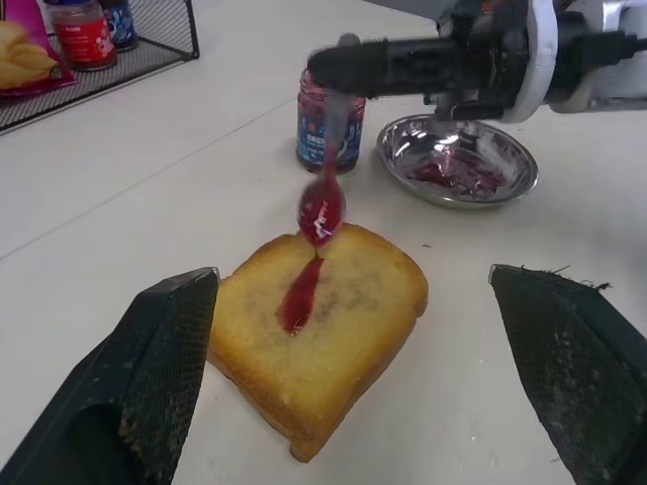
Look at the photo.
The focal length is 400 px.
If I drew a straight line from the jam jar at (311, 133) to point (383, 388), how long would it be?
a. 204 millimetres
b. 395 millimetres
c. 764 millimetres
a
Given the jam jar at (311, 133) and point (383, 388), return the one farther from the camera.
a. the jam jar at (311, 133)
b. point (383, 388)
a
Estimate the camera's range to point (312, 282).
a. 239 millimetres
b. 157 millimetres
a
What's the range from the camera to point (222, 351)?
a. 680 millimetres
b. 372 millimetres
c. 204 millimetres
c
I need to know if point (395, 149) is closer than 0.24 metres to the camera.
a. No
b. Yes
a
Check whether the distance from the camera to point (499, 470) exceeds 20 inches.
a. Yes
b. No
b
